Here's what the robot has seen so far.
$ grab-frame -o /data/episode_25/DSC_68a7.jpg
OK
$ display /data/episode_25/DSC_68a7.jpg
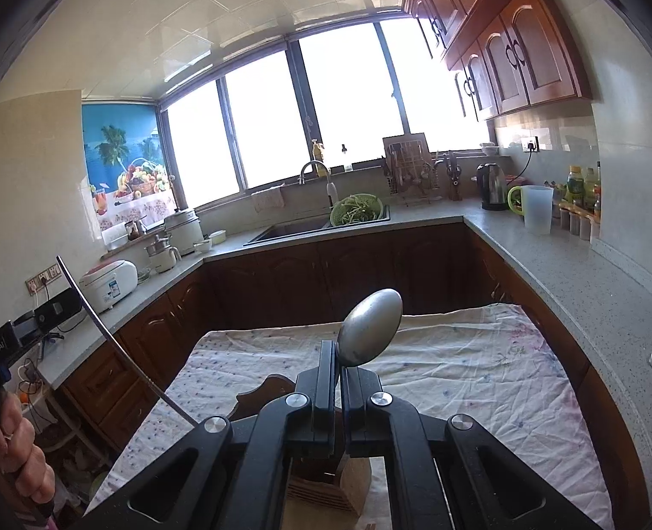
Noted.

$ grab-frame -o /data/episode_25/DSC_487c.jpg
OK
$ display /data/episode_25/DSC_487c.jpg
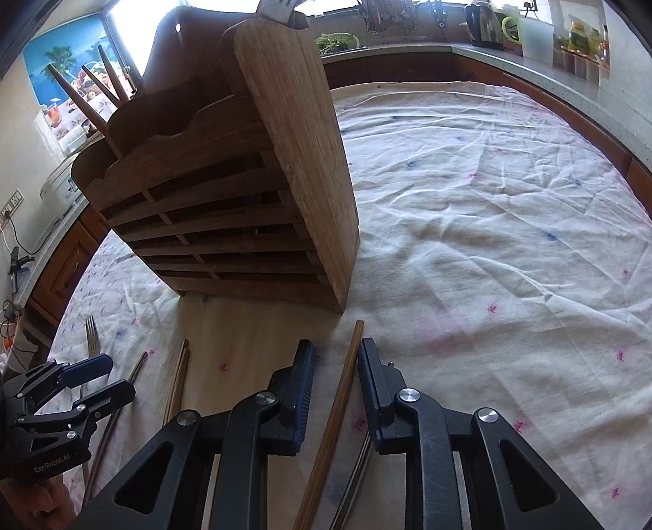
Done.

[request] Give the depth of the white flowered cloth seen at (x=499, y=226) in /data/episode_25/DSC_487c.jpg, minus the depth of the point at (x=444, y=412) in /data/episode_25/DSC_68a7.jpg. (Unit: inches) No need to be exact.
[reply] -6 inches.
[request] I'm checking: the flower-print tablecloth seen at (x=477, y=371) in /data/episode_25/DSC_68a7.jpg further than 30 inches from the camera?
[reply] No.
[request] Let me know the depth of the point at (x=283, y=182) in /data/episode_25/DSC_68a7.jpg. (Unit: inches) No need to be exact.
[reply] 65 inches.
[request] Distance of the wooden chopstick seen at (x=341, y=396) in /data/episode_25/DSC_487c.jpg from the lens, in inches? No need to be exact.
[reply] 4 inches.
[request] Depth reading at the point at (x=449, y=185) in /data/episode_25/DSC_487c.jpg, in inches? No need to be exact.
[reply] 7 inches.
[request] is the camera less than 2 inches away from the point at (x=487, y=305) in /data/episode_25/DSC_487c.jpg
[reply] No.
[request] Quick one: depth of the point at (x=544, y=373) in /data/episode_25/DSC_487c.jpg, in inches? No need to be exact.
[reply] 3 inches.
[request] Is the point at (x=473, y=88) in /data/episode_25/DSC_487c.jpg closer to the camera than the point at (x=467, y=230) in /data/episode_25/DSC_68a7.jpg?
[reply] Yes.
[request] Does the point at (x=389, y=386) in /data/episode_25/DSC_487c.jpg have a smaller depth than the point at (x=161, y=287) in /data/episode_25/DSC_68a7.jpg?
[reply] Yes.
